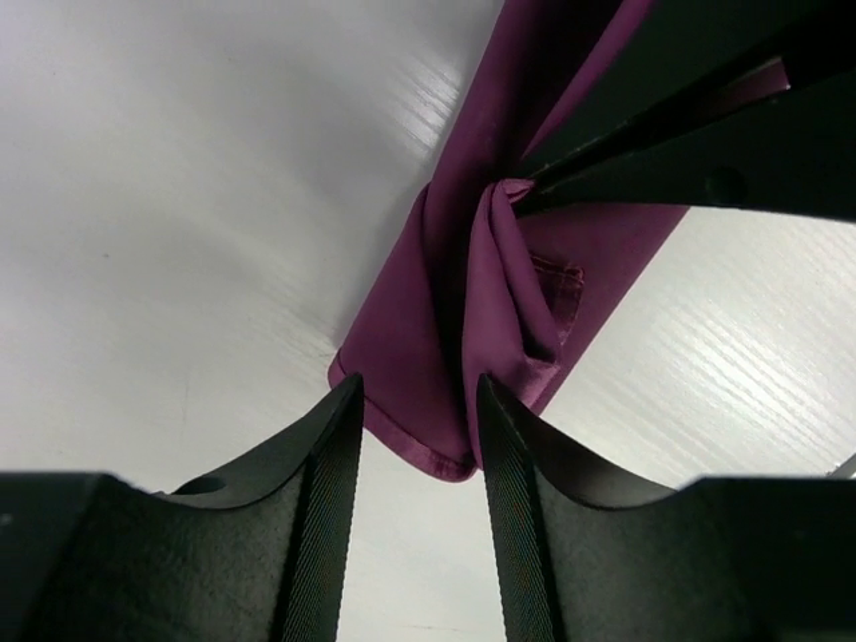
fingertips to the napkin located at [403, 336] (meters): 0.024
